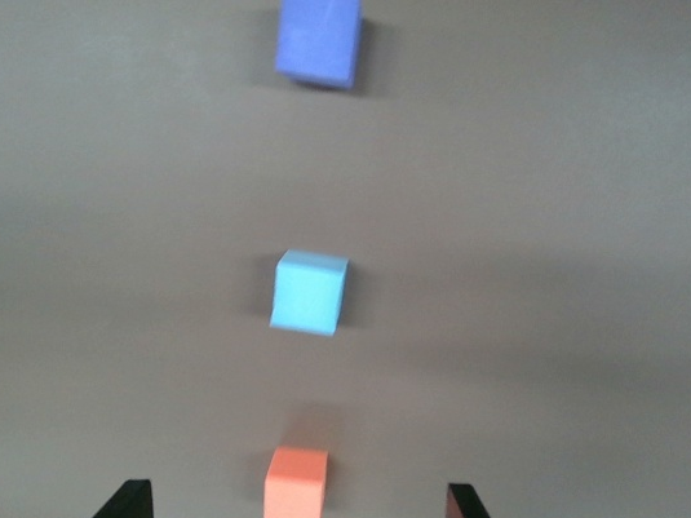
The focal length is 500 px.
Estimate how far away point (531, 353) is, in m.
0.522
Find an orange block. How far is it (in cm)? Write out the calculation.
Position in the image: (296, 478)
Edge pixels: (264, 485), (323, 493)
Span in pixels = √((323 − 264)² + (493 − 485)²) = 60 px
Actual span ≈ 6.3 cm
Depth = focal length × actual span / span in pixels = 500 × 6.3 / 60 = 52.5 cm
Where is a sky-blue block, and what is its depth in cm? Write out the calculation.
Position in the image: (310, 280)
Edge pixels: (276, 287), (341, 297)
Span in pixels = √((341 − 276)² + (297 − 287)²) = 66 px
Actual span ≈ 6.0 cm
Depth = focal length × actual span / span in pixels = 500 × 6.0 / 66 = 45.5 cm
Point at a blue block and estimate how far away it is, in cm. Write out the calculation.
Position in the image: (318, 38)
Edge pixels: (278, 36), (357, 45)
Span in pixels = √((357 − 278)² + (45 − 36)²) = 80 px
Actual span ≈ 6.3 cm
Depth = focal length × actual span / span in pixels = 500 × 6.3 / 80 = 39.4 cm
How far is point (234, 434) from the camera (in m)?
0.578
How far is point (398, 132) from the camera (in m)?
0.465
